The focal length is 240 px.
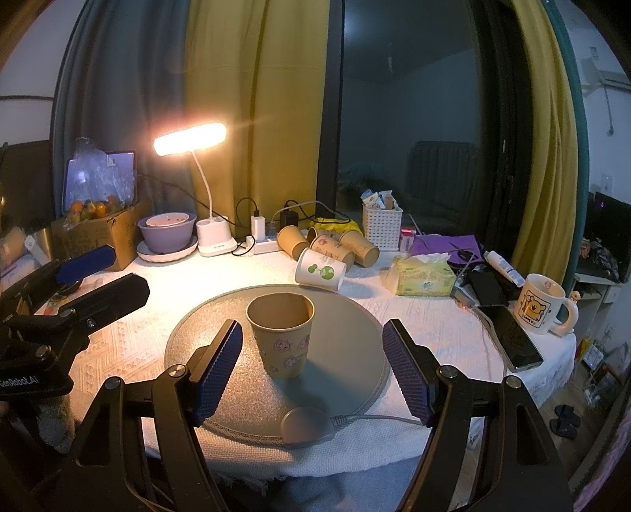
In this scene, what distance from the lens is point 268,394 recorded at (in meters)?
0.23

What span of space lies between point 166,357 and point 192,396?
0.877 feet

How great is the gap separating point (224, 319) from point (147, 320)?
138 millimetres

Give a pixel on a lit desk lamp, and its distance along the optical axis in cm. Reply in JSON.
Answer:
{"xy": [205, 189], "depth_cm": 57.9}

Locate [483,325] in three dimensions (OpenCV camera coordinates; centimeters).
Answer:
(29.4, 11.7, 33.2)

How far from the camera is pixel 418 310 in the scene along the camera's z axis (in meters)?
0.39

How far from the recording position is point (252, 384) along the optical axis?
245mm

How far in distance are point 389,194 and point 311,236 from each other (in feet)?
0.83

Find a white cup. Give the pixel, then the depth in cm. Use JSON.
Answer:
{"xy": [320, 271], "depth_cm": 43.6}

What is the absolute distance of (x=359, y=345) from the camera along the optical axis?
0.31 meters

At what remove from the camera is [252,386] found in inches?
9.55

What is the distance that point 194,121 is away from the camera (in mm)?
479

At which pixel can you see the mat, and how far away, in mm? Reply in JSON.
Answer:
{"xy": [347, 327], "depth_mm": 352}

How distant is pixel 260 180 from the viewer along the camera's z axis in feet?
1.99

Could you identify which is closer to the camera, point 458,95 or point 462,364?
point 462,364

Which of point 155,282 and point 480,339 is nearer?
point 480,339

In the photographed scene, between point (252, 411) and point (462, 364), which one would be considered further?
point (462, 364)

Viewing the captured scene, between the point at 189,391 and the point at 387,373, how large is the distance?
262mm

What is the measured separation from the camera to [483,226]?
962 mm

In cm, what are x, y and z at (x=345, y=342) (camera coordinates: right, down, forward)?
(4.5, 11.7, 32.1)
